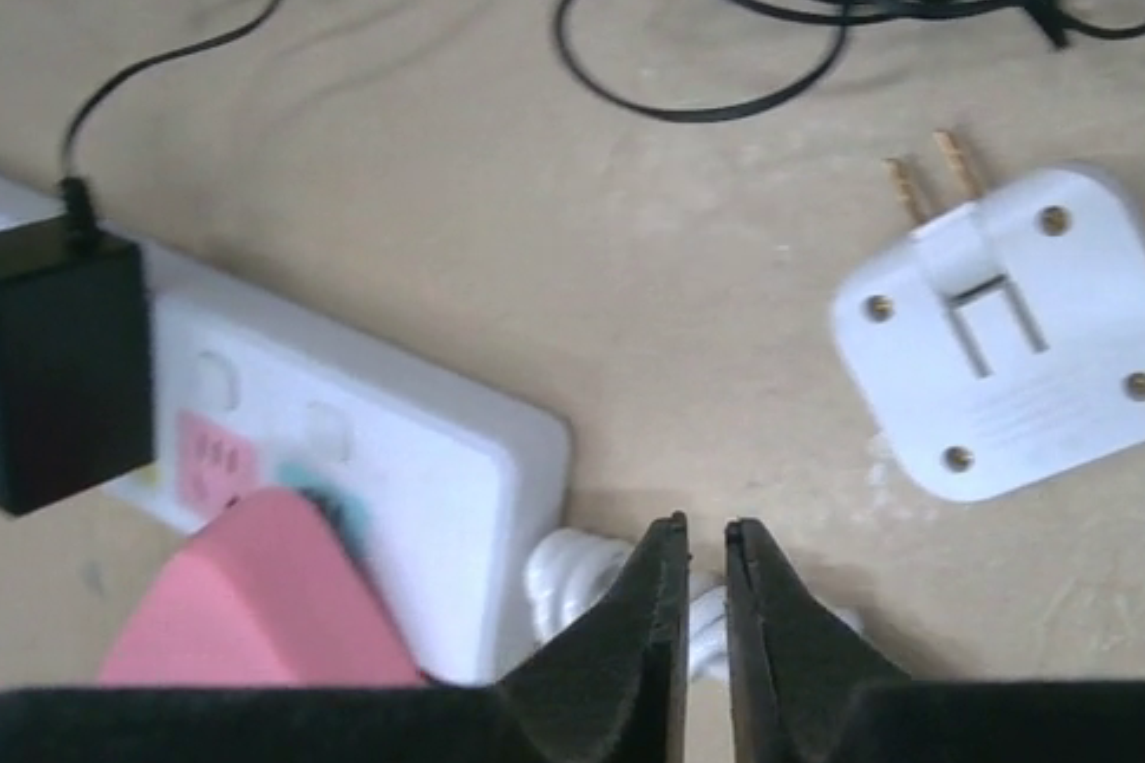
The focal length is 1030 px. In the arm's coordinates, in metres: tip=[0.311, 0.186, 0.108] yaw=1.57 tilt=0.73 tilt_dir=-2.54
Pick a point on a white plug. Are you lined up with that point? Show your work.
White plug: pixel (1013, 331)
Where the gripper would land if lowered vertically: (889, 406)
Error right in the picture ≈ 0.025 m
Error up in the picture ≈ 0.019 m
Picture right, in the arm's axes = (cos(yaw), sin(yaw)) = (cos(1.57), sin(1.57)) = (0.001, 1.000)
Picture up, in the arm's axes = (-sin(yaw), cos(yaw)) = (-1.000, 0.001)
Move = error right × picture right + error up × picture up = 0.025 × (0.001, 1.000) + 0.019 × (-1.000, 0.001) = (-0.019, 0.025) m
New position = tip + move = (0.311, 0.186) + (-0.019, 0.025) = (0.292, 0.211) m
Distance to move = √((-0.019)² + 0.025²) = 0.031 m
Lined up (within 0.02 m)? 0.031 ≥ 0.02, so no
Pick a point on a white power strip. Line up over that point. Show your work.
White power strip: pixel (303, 407)
Where the gripper would land if lowered vertically: (889, 406)
Error right in the picture ≈ -0.159 m
Error up in the picture ≈ -0.016 m
Picture right, in the arm's axes = (cos(yaw), sin(yaw)) = (cos(1.57), sin(1.57)) = (0.001, 1.000)
Picture up, in the arm's axes = (-sin(yaw), cos(yaw)) = (-1.000, 0.001)
Move = error right × picture right + error up × picture up = -0.159 × (0.001, 1.000) + (-0.016) × (-1.000, 0.001) = (0.016, -0.159) m
New position = tip + move = (0.311, 0.186) + (0.016, -0.159) = (0.327, 0.027) m
Distance to move = √(0.016² + (-0.159)²) = 0.160 m
Lined up before the move (within 0.02 m)? 0.160 ≥ 0.02, so no
